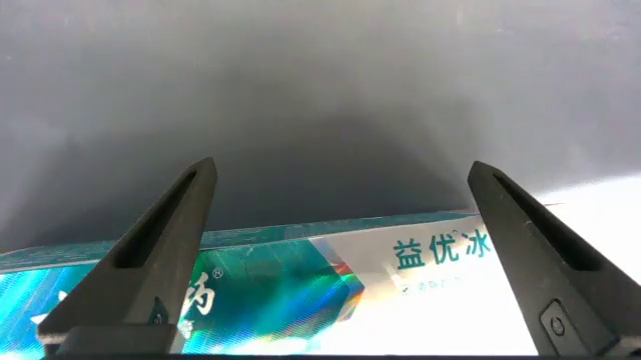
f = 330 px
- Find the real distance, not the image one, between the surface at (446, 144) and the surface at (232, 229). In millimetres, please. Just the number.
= 120
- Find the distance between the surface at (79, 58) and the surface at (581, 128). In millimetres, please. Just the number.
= 274
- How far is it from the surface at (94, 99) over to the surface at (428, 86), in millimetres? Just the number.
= 174
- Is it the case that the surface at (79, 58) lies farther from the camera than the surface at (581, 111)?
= no
